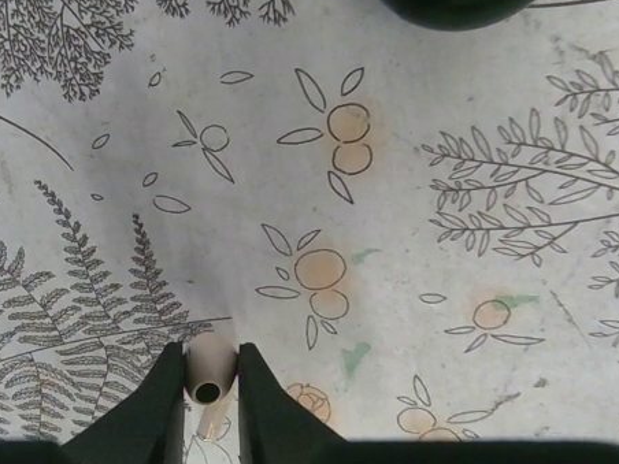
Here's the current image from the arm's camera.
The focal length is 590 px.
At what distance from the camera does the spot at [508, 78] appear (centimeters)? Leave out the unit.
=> 13.2
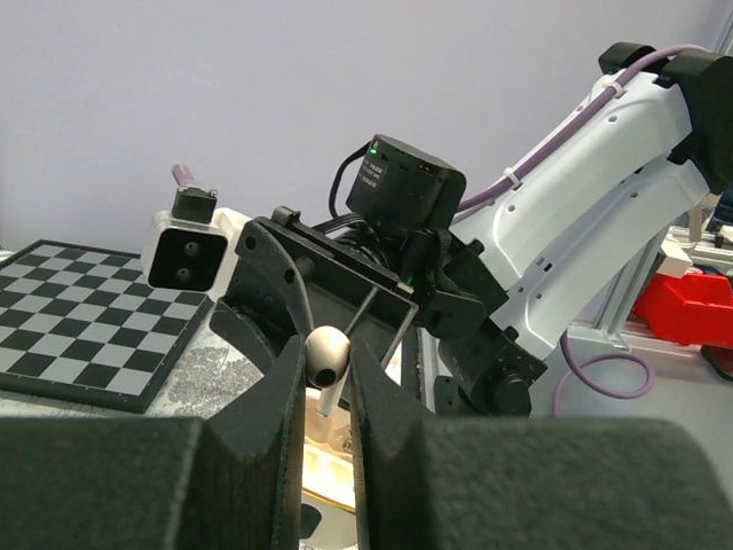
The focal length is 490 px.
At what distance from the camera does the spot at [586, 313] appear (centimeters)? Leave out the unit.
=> 77.9
